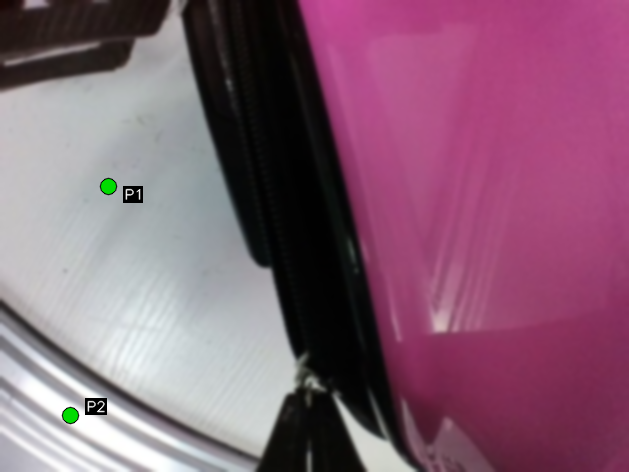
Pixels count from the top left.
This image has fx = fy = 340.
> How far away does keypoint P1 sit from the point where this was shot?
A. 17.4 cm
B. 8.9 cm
A
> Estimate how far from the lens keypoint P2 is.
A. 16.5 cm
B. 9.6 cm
A
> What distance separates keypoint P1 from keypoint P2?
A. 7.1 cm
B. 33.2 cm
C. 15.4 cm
C
